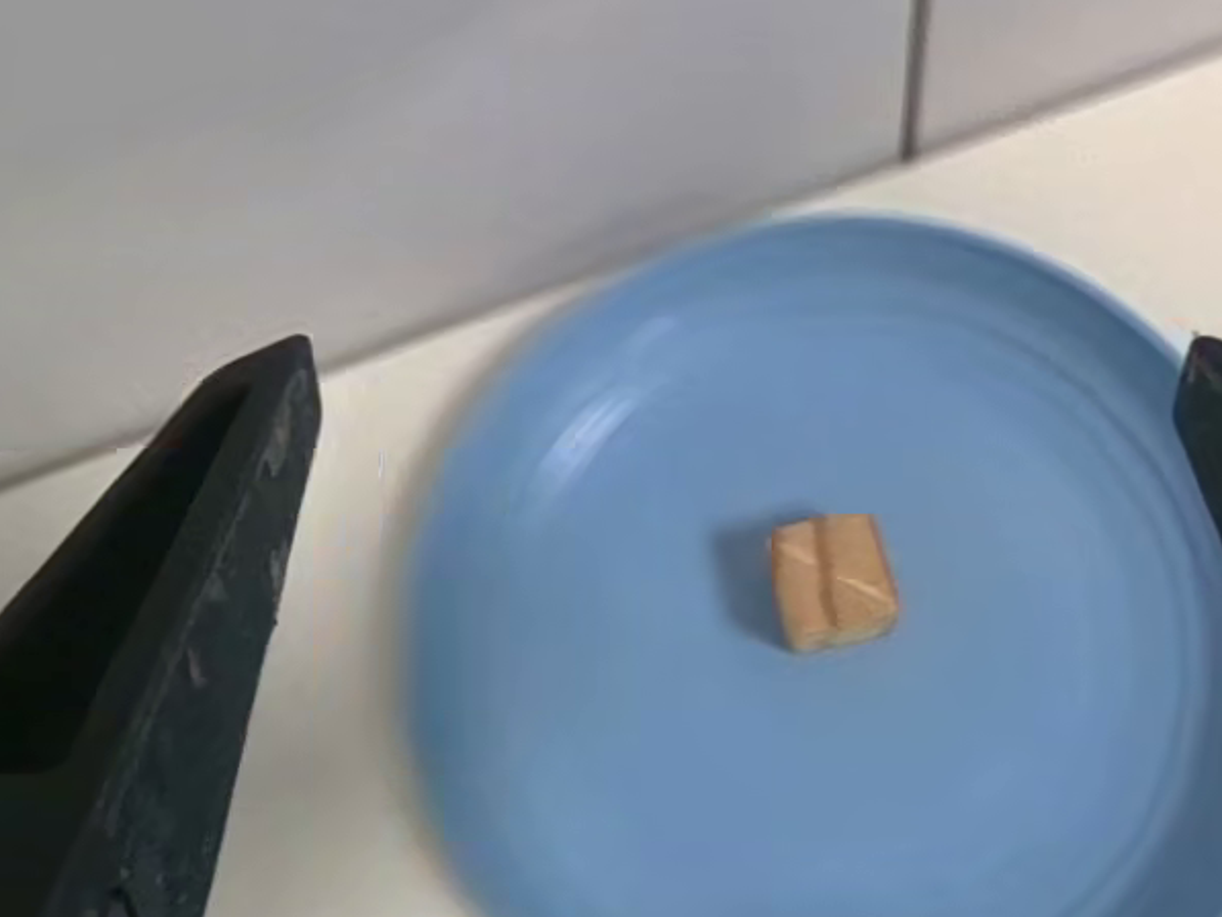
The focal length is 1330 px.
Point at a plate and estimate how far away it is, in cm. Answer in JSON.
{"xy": [641, 868], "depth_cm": 30.8}
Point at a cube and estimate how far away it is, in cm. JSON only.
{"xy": [832, 584], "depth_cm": 31.1}
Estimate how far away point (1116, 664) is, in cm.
30.7
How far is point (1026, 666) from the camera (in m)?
0.312
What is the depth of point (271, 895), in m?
0.322
